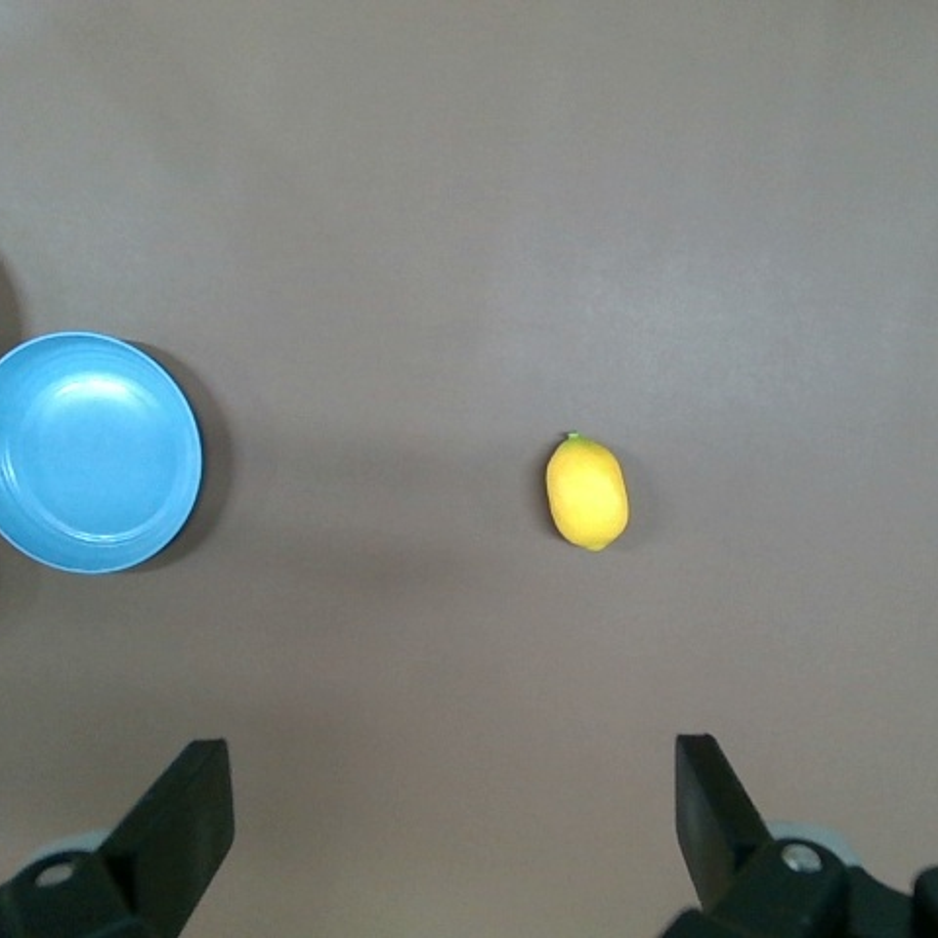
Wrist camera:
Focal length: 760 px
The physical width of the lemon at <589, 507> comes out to 5.6 centimeters.
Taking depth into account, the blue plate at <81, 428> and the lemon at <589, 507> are 42.2 centimeters apart.
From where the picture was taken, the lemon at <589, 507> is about 55.3 centimeters away.
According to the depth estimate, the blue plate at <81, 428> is 62.2 centimeters from the camera.
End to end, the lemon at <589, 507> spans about 8.8 centimeters.
